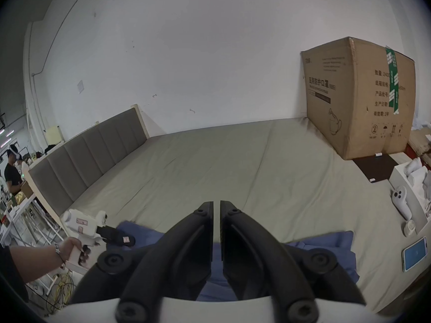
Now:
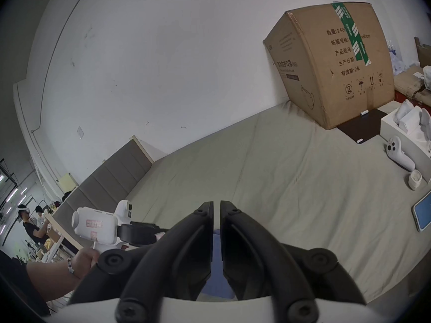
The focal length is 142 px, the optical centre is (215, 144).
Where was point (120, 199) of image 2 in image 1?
[105, 169]
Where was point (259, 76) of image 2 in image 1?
[286, 85]
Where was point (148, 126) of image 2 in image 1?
[155, 99]
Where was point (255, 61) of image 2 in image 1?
[287, 69]
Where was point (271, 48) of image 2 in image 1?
[309, 62]
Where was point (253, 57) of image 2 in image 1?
[287, 64]
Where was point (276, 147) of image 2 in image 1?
[294, 161]
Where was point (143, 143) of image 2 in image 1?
[144, 114]
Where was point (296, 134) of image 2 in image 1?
[315, 155]
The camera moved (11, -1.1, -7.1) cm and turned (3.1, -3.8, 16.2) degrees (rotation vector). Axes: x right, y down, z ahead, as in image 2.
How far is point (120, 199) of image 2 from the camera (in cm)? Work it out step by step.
Match in image 1: (105, 169)
Lens distortion: too large to triangulate
Estimated depth ≈ 98.2 cm
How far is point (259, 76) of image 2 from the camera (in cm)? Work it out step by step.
Match in image 1: (286, 85)
Lens distortion: too large to triangulate
Estimated depth ≈ 96.4 cm
